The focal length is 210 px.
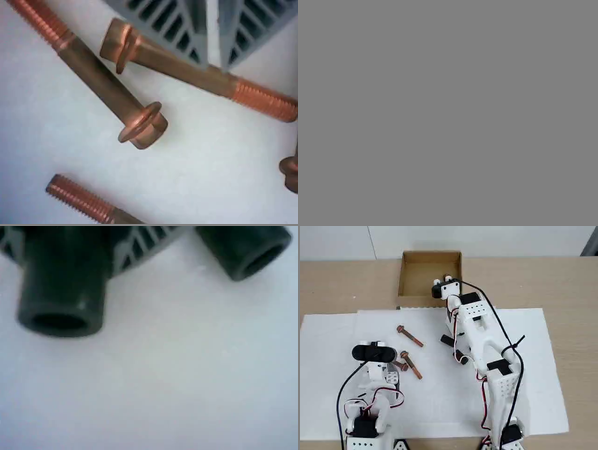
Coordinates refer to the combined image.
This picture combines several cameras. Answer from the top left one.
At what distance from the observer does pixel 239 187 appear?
0.132m

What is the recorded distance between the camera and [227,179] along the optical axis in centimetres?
13.2

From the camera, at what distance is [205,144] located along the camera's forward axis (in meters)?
0.131

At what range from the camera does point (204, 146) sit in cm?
13.1

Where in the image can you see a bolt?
(186,70)

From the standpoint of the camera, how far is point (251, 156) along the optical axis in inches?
5.15

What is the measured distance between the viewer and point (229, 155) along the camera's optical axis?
0.131m

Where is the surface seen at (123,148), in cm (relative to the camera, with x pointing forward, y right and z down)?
(13.0, -1.3, 2.4)

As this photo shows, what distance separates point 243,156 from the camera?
0.429 feet

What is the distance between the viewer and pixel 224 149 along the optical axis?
0.131 metres

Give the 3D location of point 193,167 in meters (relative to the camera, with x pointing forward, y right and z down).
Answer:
(0.132, 0.031, 0.036)
